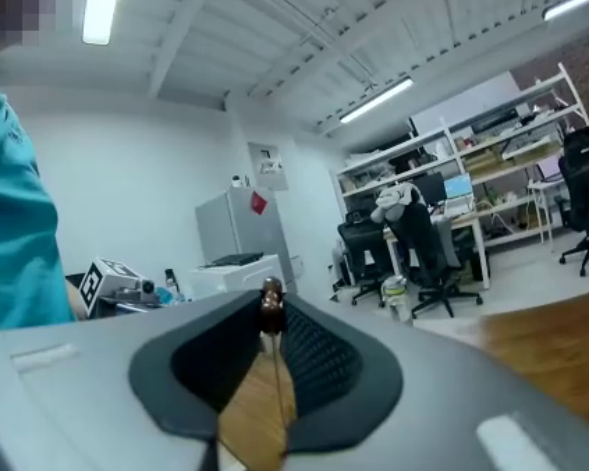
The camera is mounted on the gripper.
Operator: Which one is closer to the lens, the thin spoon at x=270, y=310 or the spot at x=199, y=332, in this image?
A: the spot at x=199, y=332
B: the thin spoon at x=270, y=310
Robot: A
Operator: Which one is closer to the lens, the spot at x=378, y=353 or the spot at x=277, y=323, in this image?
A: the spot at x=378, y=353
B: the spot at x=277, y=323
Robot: A
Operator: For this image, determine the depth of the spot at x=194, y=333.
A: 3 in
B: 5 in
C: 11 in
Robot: A
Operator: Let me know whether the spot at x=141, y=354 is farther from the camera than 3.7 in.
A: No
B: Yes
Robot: A
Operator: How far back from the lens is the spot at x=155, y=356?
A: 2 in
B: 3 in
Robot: A
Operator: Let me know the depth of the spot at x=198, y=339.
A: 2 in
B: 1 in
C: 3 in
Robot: C
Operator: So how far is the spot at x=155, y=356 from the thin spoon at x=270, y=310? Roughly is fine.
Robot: 2 in.
